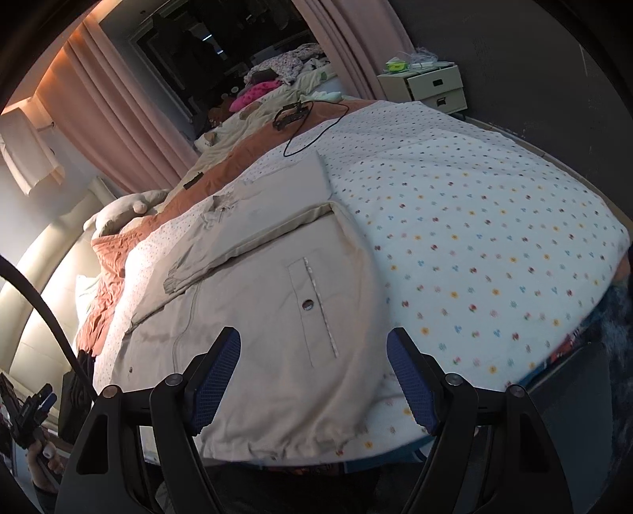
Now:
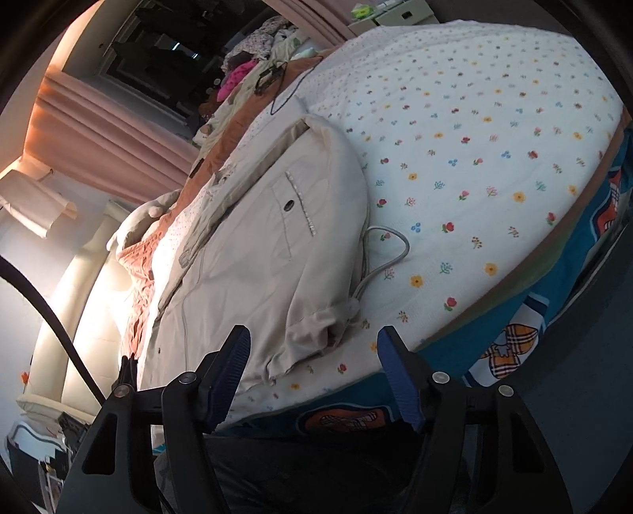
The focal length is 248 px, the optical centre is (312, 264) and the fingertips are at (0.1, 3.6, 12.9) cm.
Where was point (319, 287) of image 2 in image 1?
[347, 415]
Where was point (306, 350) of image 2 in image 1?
[326, 448]
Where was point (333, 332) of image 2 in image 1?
[347, 440]
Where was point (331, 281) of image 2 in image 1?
[356, 413]
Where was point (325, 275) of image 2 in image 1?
[352, 408]
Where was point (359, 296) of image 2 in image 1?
[366, 414]
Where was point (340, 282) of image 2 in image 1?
[361, 414]
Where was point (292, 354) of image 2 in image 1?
[315, 449]
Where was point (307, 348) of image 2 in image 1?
[327, 447]
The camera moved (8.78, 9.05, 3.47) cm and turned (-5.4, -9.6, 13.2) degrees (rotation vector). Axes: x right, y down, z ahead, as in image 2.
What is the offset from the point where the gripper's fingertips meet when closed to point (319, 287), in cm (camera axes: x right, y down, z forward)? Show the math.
Same point in image 1: (347, 415)
Lens distortion: too large to triangulate
Depth by eye ≈ 18.1 cm
Right of the camera = (x - centre x) × depth / focal length = (319 - 312) × 18.1 / 248 = 0.5 cm
Down from the camera = (y - centre y) × depth / focal length = (287 - 264) × 18.1 / 248 = 1.7 cm
From the fingertips = (right, down, depth) - fingertips = (0.5, 1.7, 18.1) - (0.1, 3.6, 12.9) = (0.4, -1.9, 5.2) cm
If I closed now, would that point be between the fingertips? no
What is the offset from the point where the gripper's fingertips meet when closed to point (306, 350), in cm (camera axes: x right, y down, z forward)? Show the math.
Same point in image 1: (326, 448)
Lens distortion: too large to triangulate
Depth by eye ≈ 18.2 cm
Right of the camera ≈ -0.4 cm
Down from the camera ≈ 6.7 cm
From the fingertips = (right, down, depth) - fingertips = (-0.4, 6.7, 18.2) - (0.1, 3.6, 12.9) = (-0.5, 3.1, 5.3) cm
If I closed now, would that point be between the fingertips? no
